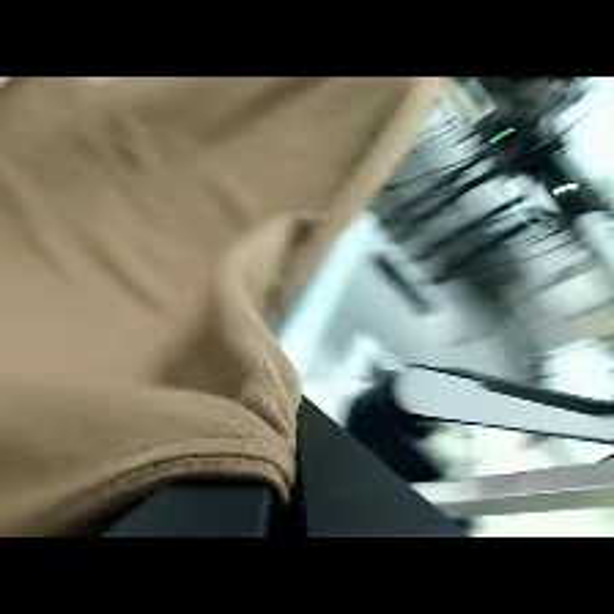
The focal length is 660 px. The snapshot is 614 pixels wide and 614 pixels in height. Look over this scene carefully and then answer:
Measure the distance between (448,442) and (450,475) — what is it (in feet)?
0.137

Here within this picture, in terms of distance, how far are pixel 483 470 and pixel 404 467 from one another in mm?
201

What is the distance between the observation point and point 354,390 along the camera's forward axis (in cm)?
84.2

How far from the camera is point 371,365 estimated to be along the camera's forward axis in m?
0.920

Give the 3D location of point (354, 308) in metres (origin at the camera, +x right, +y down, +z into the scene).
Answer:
(0.107, -0.015, 1.021)

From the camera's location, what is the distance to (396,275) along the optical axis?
46.79 inches

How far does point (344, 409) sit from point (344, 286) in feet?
0.911

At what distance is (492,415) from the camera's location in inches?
30.51

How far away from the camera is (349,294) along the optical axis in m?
1.032

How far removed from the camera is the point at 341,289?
3.331ft

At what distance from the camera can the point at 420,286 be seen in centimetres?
122.1

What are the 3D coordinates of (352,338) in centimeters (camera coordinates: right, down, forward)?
(9.7, 3.0, 96.5)

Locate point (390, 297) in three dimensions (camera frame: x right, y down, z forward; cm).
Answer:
(18.1, -3.5, 113.9)

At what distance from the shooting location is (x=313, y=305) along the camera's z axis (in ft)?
3.037

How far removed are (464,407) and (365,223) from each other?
0.536 meters

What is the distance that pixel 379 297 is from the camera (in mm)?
1109
